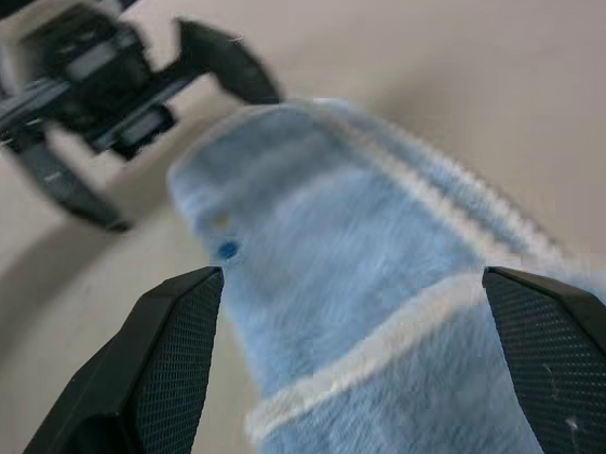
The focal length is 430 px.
the spot at pixel (x=188, y=301) z distance from camera	79 millimeters
depth of the spot at pixel (x=312, y=200)	206 millimeters
lens-to-spot at pixel (x=584, y=414) distance	66 millimeters
depth of the spot at pixel (x=99, y=256)	259 millimeters
sensor-to-spot at pixel (x=268, y=287) distance	186 millimeters
depth at the spot at pixel (x=403, y=134)	209 millimeters
estimated depth of the spot at pixel (x=422, y=141)	202 millimeters
